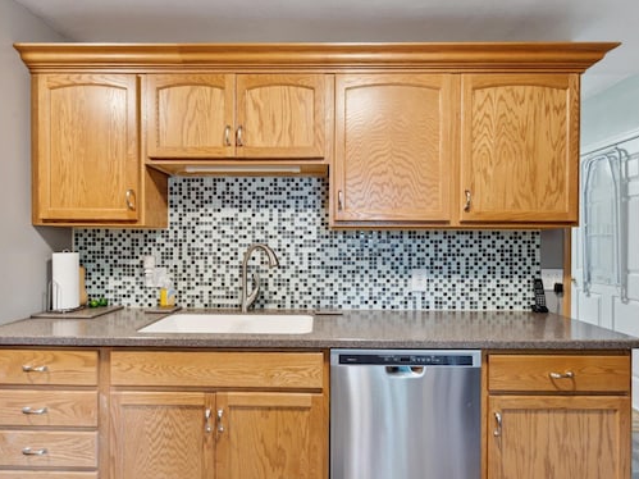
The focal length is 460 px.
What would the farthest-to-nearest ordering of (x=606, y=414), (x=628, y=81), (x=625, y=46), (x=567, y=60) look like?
(x=628, y=81) → (x=625, y=46) → (x=567, y=60) → (x=606, y=414)

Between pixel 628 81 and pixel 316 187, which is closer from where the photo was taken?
pixel 316 187

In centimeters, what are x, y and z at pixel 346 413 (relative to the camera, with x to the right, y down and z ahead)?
(10, 67, 176)

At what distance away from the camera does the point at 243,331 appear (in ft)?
7.71

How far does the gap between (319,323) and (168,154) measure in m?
1.05

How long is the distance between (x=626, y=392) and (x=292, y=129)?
5.71 feet

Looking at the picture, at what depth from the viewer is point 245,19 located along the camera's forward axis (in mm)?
2312

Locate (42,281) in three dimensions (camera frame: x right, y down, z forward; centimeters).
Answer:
(-136, 21, 228)

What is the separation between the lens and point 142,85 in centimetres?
217

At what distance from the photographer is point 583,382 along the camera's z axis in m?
1.75

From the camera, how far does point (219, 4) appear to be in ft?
7.10

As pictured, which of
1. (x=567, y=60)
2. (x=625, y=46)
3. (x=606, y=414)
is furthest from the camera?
(x=625, y=46)

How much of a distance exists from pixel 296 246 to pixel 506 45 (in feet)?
4.51

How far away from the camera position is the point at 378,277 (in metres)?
2.47

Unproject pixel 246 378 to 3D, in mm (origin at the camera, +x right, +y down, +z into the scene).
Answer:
(-282, 537, 1774)

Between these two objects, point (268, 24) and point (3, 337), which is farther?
point (268, 24)

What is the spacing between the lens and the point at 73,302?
225 cm

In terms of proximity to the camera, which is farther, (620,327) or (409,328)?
(620,327)

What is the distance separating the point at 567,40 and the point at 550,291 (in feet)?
4.47

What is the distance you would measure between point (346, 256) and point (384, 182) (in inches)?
20.5

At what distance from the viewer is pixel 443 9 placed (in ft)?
7.17

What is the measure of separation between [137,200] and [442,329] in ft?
4.95

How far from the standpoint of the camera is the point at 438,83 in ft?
7.00
